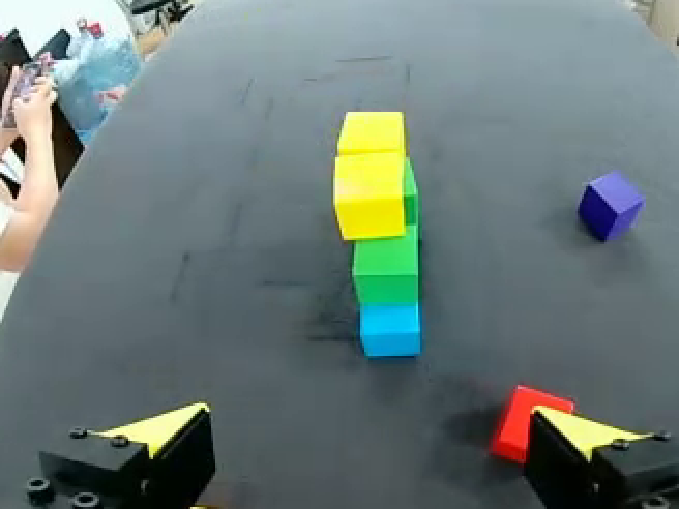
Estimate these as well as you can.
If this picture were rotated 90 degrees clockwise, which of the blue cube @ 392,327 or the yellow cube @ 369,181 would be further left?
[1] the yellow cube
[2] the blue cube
2
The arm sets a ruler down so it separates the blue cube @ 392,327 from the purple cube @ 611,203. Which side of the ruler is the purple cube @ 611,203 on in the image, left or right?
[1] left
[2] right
2
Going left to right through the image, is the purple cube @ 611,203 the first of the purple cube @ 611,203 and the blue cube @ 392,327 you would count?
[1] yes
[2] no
2
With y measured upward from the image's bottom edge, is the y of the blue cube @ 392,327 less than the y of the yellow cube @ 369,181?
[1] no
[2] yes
2
